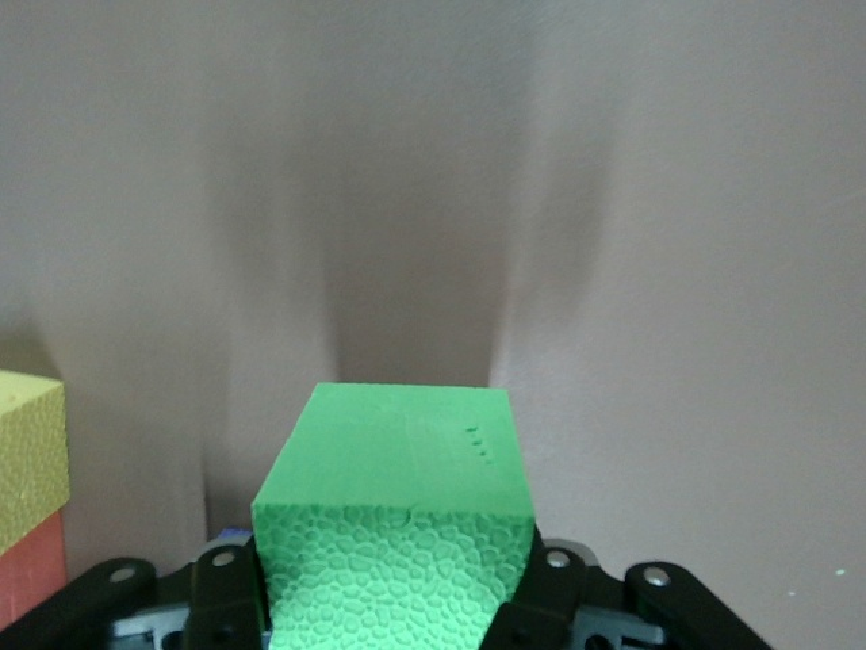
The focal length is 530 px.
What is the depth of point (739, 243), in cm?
19.1
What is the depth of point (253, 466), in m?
0.231
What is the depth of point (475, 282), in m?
0.201
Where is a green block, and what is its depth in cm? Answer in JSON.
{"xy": [395, 517], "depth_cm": 10.9}
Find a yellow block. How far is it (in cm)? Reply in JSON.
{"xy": [34, 459], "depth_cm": 21.5}
